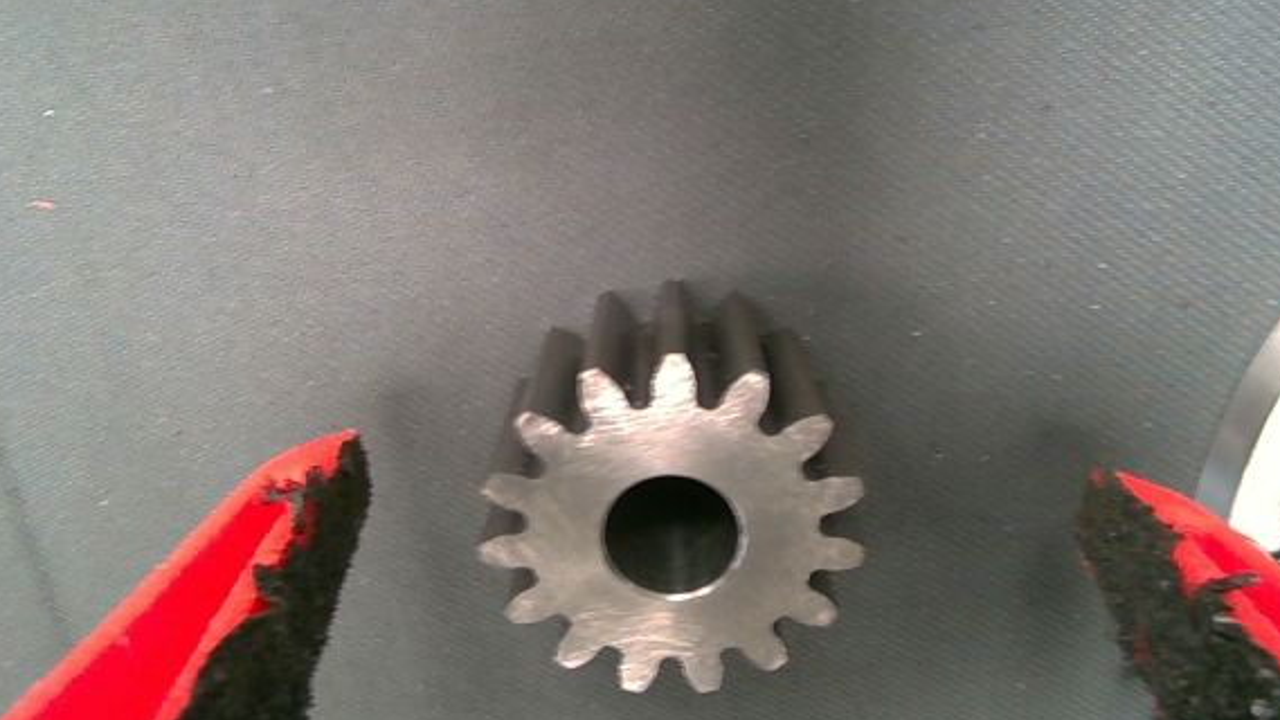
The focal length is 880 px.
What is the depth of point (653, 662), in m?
0.100
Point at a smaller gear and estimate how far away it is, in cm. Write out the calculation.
Location: (671, 509)
Edge pixels: (513, 423), (856, 566)
Apparent span = √((856 - 513)² + (566 - 423)²) = 372 px
Actual span ≈ 4.1 cm
Depth = focal length × actual span / apparent span = 880 × 4.1 / 372 = 9.7 cm
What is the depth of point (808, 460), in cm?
9.6
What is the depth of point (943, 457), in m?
0.120
